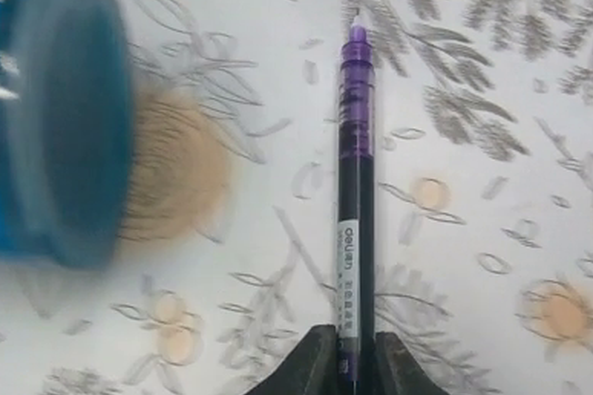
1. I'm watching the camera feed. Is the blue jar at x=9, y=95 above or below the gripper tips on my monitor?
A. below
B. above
B
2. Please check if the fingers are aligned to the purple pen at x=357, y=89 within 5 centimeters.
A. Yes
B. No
A
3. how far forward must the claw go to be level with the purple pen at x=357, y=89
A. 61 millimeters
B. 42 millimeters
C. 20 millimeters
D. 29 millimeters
A
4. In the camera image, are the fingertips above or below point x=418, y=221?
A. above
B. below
B
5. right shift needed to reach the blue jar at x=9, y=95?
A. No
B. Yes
A
